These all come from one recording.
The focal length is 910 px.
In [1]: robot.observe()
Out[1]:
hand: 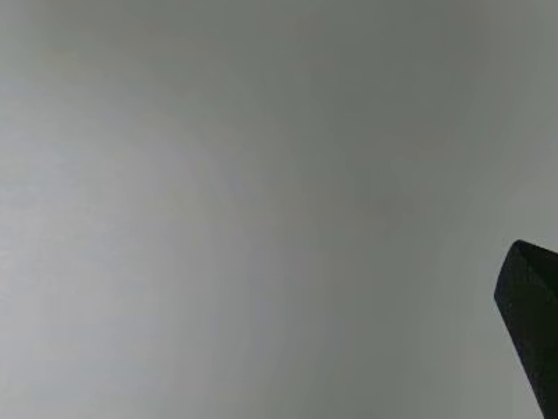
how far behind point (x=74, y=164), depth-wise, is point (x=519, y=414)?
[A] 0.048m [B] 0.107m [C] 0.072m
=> A
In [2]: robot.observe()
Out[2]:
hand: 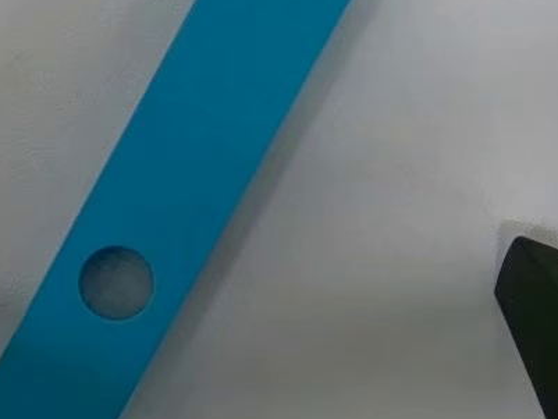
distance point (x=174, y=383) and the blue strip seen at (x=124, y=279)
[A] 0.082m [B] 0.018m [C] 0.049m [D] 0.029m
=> B
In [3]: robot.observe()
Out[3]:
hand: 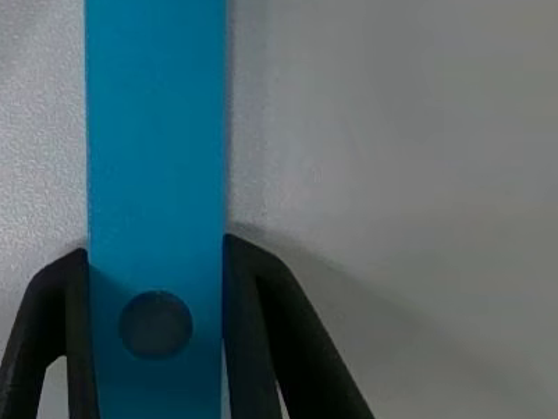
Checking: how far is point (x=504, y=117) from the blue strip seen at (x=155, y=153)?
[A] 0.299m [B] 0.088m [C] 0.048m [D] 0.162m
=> C
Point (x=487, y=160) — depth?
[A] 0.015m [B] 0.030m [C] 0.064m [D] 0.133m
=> D
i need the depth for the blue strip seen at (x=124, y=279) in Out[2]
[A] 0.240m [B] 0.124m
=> B
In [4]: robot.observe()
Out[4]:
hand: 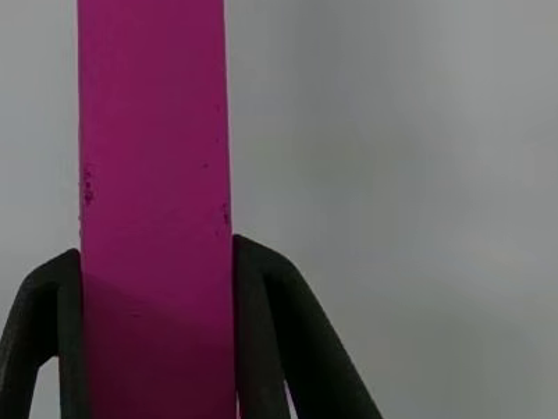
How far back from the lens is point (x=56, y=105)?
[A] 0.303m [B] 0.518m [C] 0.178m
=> C
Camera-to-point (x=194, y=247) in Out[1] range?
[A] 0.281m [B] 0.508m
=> A
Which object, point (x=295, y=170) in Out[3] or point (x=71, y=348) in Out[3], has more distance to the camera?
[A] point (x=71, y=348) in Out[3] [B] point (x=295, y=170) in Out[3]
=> B
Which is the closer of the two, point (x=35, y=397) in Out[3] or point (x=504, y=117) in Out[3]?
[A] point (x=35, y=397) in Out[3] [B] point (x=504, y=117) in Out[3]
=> A
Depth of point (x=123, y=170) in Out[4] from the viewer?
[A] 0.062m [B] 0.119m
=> B
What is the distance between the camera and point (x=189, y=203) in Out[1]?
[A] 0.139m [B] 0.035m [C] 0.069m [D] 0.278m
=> D
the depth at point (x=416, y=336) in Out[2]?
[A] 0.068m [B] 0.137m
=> B
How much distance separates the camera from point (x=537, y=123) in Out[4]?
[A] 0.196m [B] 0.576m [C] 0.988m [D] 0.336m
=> A
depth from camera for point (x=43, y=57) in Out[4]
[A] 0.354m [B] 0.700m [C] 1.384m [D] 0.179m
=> D
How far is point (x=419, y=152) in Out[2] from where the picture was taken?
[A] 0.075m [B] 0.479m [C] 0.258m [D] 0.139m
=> D
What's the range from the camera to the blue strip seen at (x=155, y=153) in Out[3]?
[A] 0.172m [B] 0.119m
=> B
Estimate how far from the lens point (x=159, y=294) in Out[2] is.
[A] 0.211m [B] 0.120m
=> B
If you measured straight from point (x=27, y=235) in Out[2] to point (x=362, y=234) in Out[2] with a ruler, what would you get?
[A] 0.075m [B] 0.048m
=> B
